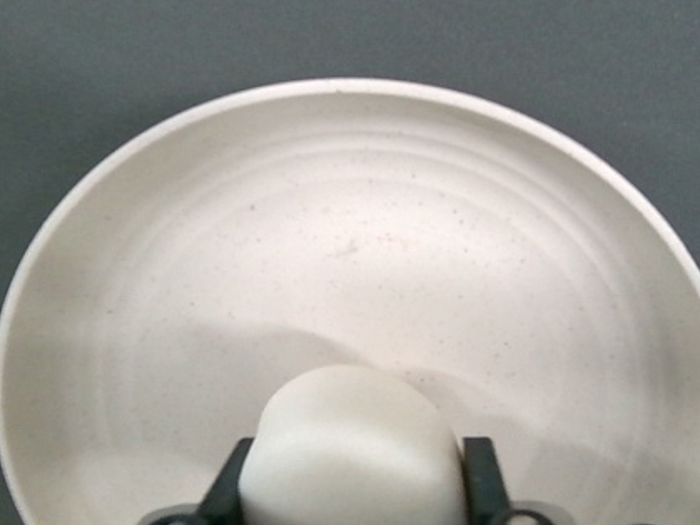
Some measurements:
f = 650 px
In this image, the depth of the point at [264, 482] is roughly 13.7 centimetres.
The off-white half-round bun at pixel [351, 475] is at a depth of 13.2 centimetres.
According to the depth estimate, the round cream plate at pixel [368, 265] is 18.2 centimetres from the camera.
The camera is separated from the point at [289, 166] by 17.2 centimetres.
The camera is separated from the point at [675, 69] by 15.8 centimetres.
